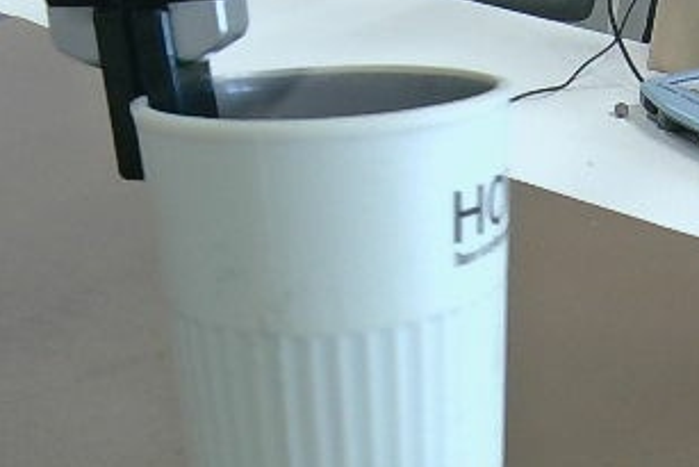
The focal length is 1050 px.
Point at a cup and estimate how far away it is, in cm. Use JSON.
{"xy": [335, 210], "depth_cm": 22.0}
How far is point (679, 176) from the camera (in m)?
0.972
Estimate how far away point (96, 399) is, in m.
0.466
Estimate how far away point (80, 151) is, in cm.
69.0
